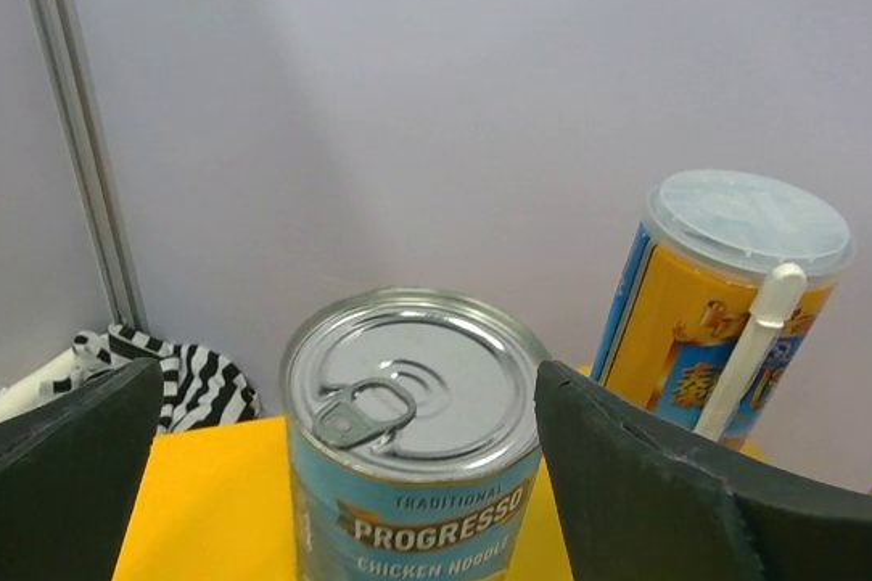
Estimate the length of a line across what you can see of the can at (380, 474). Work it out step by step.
Real span ≈ 7.2 cm
Endpoints: (291, 468), (532, 486)
Apparent span = sqrt((532 - 291)^2 + (486 - 468)^2) = 242 px
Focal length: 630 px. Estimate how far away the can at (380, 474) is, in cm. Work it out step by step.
Distance = focal length * real span / apparent span = 630 * 7.2 / 242 = 18.7 cm
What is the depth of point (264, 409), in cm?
80.8
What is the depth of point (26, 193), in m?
0.683
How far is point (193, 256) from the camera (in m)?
0.734
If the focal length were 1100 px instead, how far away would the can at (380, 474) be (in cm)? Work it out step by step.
Distance = focal length * real span / apparent span = 1100 * 7.2 / 242 = 32.7 cm
